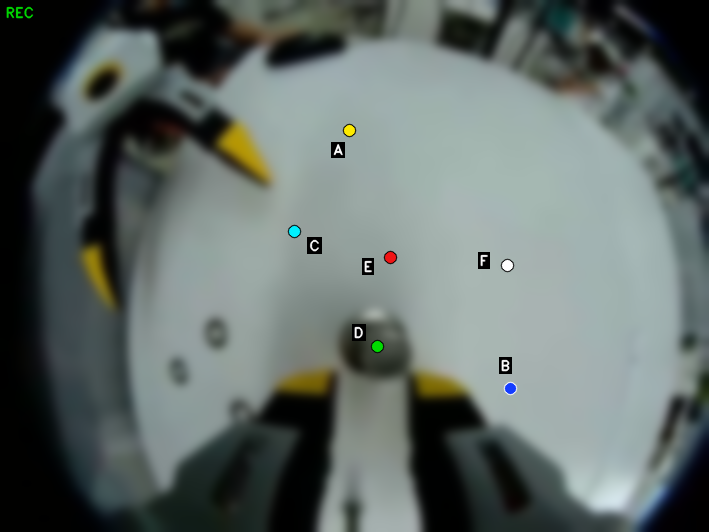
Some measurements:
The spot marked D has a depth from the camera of 0.076 m.
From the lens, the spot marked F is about 0.154 m away.
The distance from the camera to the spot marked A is 0.178 m.
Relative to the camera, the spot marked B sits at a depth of 0.133 m.
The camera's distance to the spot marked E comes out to 0.153 m.
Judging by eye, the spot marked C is 0.156 m from the camera.
